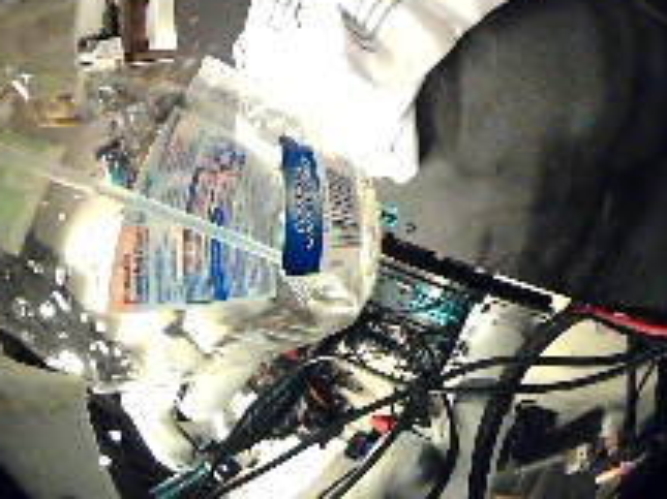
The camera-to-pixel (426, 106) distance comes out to 7.6 inches.
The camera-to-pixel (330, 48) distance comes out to 5.7 inches.
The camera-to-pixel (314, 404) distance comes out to 101.4 inches.
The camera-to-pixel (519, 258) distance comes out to 8.7 inches.
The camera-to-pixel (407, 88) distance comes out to 6.6 inches.
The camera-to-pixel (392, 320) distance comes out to 21.9 inches.
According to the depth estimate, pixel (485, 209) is 8.6 inches from the camera.
